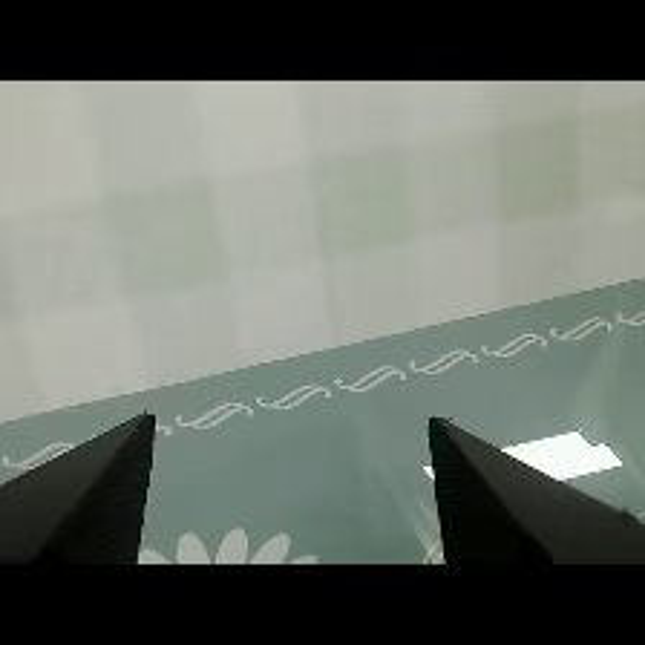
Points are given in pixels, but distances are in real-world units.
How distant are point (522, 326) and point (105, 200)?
18.9 centimetres

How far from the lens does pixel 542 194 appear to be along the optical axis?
0.979ft

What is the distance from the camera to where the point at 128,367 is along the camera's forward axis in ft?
0.90

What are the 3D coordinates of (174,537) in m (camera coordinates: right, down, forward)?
(-0.055, 0.089, 0.302)

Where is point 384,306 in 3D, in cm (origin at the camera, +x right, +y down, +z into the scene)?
(3.6, -1.2, 29.5)

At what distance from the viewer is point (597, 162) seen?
30.1 centimetres

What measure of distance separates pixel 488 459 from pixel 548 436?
0.846 feet

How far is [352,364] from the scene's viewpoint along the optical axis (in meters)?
0.30

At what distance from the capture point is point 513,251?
303 mm

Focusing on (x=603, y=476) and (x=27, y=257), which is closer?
(x=27, y=257)

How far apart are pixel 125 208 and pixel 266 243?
0.06 m

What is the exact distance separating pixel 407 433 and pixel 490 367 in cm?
4.9

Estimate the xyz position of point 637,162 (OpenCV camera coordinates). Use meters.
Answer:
(0.149, -0.076, 0.306)

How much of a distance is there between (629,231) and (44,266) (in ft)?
0.83

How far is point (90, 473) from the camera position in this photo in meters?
0.09

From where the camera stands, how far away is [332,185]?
0.899 ft

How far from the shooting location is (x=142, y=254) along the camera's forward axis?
0.26m

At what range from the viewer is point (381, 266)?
0.29 meters

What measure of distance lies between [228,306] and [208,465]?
0.232ft
